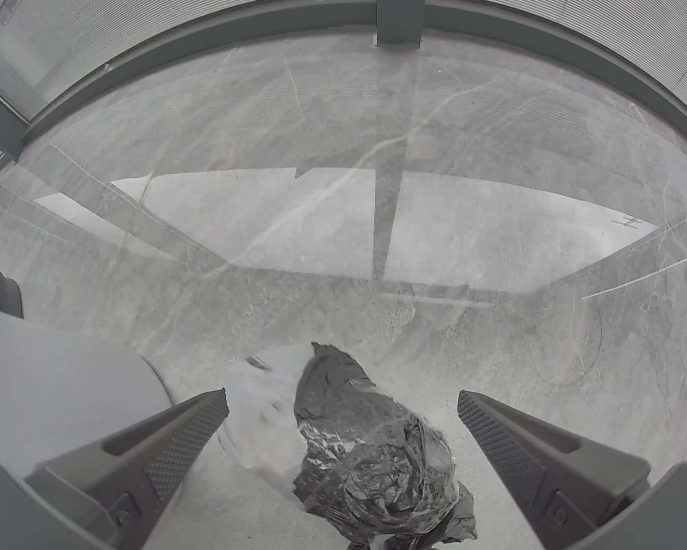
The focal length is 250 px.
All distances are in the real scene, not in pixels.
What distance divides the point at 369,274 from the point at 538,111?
1.008ft

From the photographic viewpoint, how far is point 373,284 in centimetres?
18.6

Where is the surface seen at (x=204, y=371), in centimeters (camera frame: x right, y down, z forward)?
(-11.0, 7.7, 17.1)

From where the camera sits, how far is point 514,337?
165 millimetres

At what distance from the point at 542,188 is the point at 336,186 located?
0.666 ft

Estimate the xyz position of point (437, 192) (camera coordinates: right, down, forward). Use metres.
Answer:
(0.082, -0.072, 0.201)

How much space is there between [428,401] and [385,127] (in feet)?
0.80

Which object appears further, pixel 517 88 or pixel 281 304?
pixel 517 88

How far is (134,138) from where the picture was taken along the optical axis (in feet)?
0.91

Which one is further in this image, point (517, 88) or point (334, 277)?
point (517, 88)

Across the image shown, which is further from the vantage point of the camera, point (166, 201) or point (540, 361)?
point (166, 201)

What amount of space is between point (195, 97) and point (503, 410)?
466mm

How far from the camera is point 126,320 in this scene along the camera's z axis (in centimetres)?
19.1

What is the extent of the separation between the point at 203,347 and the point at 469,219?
0.800 feet

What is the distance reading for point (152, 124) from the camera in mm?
279

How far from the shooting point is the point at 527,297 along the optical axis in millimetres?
172

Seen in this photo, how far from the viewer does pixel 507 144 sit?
0.692ft

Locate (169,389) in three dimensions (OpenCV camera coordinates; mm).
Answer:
(-147, 97, 169)

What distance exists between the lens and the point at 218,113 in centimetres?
25.9

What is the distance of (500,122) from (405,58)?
15.5cm

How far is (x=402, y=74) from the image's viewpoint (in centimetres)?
24.6
